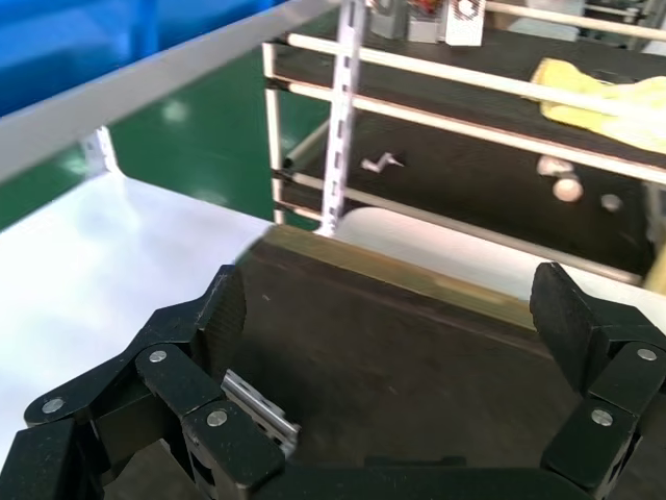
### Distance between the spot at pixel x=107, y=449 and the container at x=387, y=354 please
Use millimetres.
About 360 mm

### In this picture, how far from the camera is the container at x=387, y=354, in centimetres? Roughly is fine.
About 44 cm

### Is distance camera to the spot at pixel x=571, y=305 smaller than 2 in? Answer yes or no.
No

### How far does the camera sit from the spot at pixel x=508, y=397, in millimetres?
About 418 mm

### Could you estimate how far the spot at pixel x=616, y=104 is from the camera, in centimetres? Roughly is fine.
About 89 cm

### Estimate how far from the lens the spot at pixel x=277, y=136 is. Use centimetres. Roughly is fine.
About 133 cm

